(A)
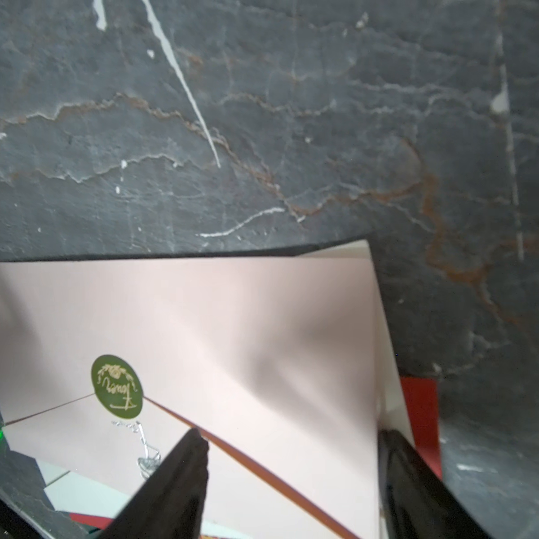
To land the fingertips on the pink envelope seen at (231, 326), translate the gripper 2.4 cm to the left, 2.4 cm up and 2.4 cm forward.
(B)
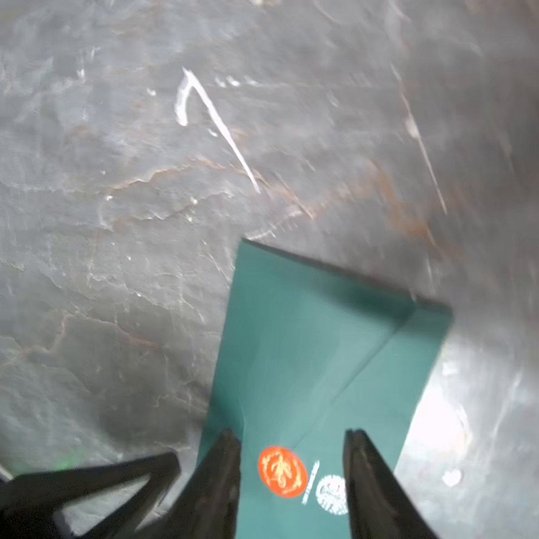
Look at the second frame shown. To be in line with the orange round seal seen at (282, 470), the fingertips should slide 0.9 cm to the left.
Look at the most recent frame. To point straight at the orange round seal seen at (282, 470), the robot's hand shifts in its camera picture down.
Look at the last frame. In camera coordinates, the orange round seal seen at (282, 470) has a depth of 17.3 cm.
